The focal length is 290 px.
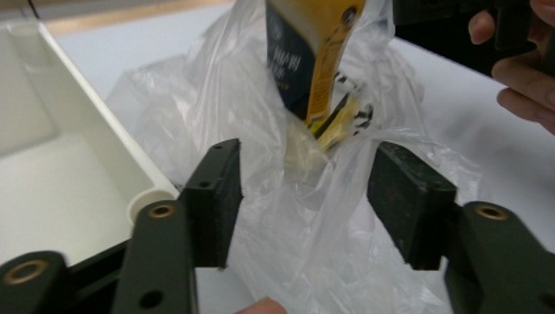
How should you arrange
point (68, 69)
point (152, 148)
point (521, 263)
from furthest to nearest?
point (152, 148), point (68, 69), point (521, 263)

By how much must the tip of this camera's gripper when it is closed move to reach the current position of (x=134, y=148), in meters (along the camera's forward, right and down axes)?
(-0.017, -0.059, -0.010)

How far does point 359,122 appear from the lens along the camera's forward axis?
21.2 cm

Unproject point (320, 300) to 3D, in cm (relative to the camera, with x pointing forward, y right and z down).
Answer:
(14.9, 2.2, 7.6)

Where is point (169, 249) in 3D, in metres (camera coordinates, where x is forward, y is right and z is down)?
(0.054, -0.021, 0.018)

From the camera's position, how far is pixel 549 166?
0.750 feet

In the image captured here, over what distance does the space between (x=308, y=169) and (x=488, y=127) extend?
7.27 inches

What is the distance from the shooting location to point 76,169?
18.3 centimetres

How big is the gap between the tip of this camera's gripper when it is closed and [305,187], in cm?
7.6

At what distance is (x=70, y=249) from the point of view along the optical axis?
15.1cm

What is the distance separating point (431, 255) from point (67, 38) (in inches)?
13.94

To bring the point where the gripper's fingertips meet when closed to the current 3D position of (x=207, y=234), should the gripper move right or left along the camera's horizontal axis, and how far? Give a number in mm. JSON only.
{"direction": "left", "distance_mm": 28}

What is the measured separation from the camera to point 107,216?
165mm

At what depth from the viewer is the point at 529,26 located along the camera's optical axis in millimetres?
188

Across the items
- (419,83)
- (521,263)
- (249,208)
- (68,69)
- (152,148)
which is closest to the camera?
(521,263)

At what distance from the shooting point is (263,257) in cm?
16.0

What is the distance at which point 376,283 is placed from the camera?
15.6 cm

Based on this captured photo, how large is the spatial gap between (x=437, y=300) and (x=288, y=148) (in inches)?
4.78

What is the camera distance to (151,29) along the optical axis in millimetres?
309

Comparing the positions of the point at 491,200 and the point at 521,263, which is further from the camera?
the point at 491,200

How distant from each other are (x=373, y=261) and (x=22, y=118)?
25.9cm

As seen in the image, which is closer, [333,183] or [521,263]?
[521,263]

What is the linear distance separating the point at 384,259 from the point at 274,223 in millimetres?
67

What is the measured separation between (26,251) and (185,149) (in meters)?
0.101

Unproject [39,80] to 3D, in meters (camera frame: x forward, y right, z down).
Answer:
(0.191, -0.161, -0.052)

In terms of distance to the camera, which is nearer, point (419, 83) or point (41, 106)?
point (41, 106)

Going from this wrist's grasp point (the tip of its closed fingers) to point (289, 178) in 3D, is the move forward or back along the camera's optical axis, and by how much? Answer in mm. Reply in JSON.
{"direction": "forward", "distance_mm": 76}
